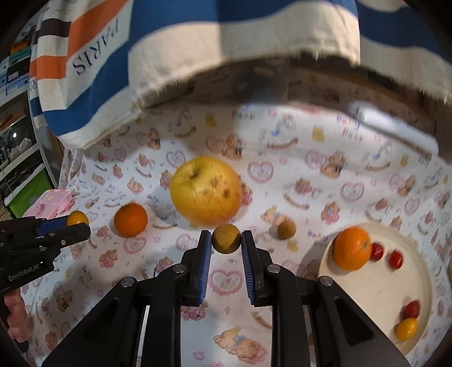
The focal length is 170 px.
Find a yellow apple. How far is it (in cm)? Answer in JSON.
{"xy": [204, 187], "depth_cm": 18.1}
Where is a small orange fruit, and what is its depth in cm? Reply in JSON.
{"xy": [352, 246], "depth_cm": 13.5}
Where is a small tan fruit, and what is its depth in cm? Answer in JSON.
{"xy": [226, 238], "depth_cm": 11.1}
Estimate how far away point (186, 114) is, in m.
0.213
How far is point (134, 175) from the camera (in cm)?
30.5
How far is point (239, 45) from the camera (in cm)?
12.0
